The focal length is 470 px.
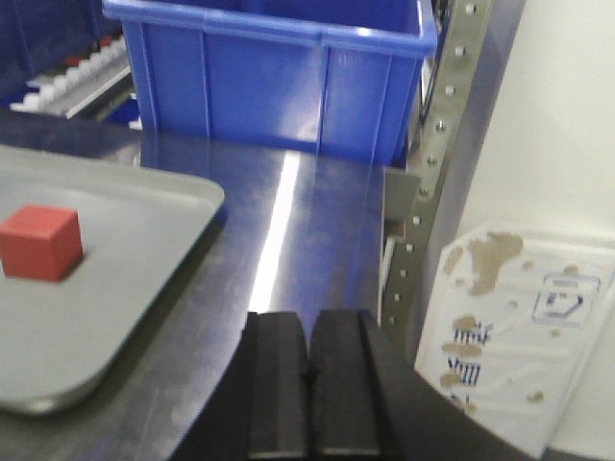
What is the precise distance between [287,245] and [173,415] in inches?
6.58

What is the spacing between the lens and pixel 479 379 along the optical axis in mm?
907

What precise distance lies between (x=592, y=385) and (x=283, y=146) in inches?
31.80

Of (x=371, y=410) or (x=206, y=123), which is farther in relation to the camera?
(x=206, y=123)

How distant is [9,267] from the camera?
1.035ft

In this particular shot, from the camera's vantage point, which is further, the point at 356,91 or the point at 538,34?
the point at 538,34

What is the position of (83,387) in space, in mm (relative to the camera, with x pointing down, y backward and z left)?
(86, -240, 113)

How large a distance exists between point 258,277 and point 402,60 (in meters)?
0.267

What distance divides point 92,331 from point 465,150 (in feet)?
2.158

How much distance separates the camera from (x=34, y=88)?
2.397ft

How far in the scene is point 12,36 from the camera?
0.664 m

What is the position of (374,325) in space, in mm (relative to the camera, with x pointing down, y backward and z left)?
(25, -108, -15)

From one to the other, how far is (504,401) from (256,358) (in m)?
0.978

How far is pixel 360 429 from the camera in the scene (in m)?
0.078

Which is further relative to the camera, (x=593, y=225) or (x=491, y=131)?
(x=593, y=225)

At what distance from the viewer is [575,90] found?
0.686m

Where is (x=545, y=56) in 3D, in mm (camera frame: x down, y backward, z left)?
(-224, -668, -332)

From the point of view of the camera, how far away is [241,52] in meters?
0.505

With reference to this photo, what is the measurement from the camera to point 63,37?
76.8 centimetres

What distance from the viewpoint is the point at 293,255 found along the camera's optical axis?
37.3 cm

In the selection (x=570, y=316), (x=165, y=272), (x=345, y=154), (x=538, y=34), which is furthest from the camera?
(x=570, y=316)

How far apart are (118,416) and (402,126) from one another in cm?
39.9

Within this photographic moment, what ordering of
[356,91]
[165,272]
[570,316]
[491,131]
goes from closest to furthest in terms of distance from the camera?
1. [165,272]
2. [356,91]
3. [491,131]
4. [570,316]
